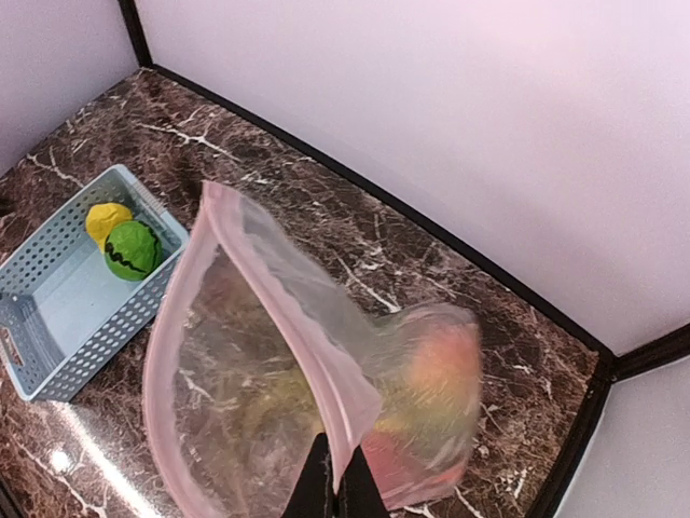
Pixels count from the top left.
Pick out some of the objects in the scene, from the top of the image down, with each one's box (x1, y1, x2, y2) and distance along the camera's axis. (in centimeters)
1. gray plastic basket: [0, 165, 189, 401], 43.4 cm
2. yellow object: [85, 203, 133, 253], 44.3 cm
3. green ball: [105, 221, 163, 281], 41.4 cm

